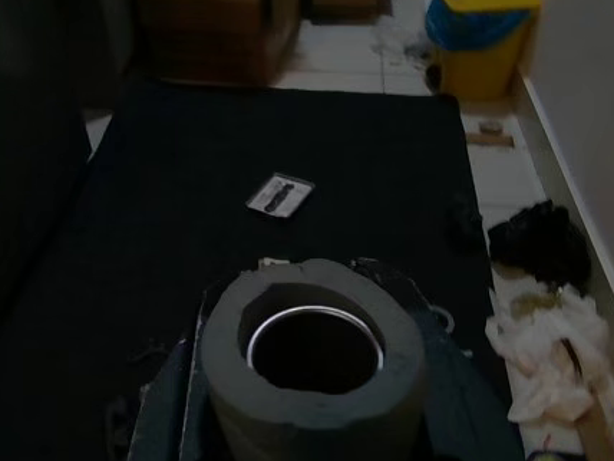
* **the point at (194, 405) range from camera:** 2.8 inches
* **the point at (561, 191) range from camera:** 48.5 inches
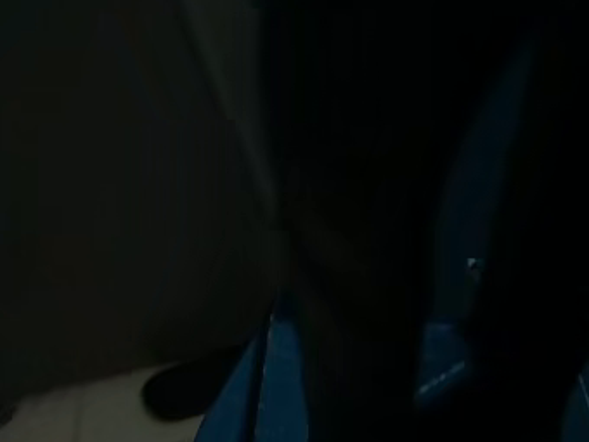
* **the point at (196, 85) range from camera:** 26.6 inches
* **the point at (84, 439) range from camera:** 37.9 inches
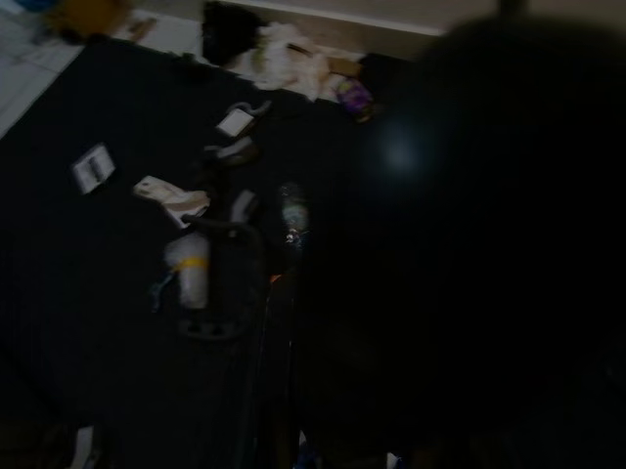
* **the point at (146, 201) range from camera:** 37.6 inches
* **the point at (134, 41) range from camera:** 50.4 inches
